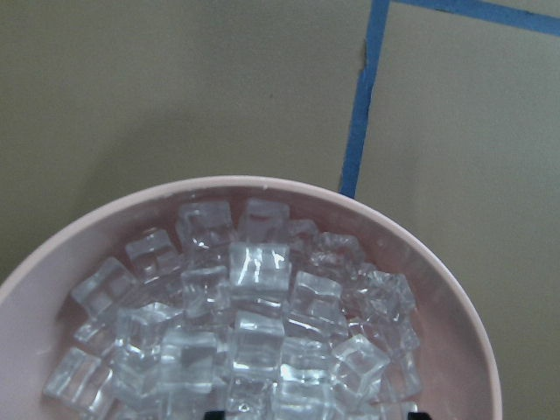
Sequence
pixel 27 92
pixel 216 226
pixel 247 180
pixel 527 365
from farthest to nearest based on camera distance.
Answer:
pixel 527 365
pixel 27 92
pixel 216 226
pixel 247 180

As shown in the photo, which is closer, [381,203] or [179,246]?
[179,246]

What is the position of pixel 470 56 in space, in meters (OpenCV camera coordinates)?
(0.111, -0.089, 0.236)

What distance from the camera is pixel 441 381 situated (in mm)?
185

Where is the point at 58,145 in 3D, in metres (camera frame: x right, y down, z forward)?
(-0.122, -0.034, 0.221)

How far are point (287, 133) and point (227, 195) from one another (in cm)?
8.0

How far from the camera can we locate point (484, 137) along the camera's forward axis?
24.3cm

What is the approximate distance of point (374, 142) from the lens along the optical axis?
9.33 inches

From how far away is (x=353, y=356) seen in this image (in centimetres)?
19.0

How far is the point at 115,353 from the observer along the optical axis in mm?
187

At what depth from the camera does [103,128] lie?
0.222 metres

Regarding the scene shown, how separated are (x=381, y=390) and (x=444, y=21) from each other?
0.669ft

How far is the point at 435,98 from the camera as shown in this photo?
9.34 inches

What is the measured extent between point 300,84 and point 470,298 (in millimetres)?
169

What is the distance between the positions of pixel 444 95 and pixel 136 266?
0.636 feet

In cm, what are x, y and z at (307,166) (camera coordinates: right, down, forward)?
(1.5, -2.4, 23.5)

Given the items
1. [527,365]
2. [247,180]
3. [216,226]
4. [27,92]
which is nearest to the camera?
[247,180]

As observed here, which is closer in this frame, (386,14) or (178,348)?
(178,348)

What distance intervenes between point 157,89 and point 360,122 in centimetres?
11.6

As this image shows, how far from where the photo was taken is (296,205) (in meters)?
0.172

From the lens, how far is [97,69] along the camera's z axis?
21.8 cm

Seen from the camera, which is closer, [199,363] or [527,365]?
[199,363]

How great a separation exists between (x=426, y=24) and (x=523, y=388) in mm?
240
